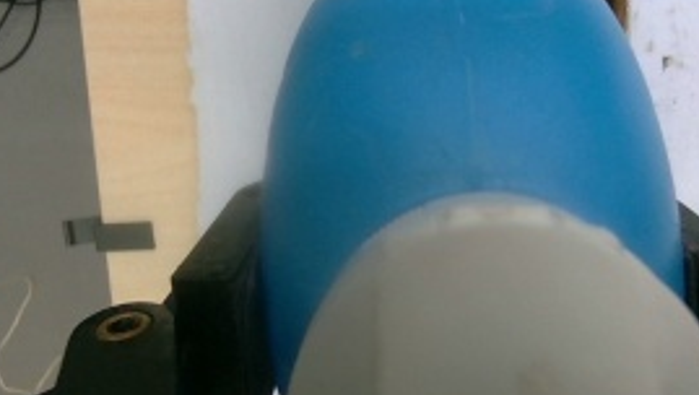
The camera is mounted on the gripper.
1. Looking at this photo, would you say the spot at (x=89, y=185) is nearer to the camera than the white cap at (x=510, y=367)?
No
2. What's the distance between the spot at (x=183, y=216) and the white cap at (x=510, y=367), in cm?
Close to 39.9 centimetres.
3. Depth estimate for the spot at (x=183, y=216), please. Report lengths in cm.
42.6 centimetres from the camera.
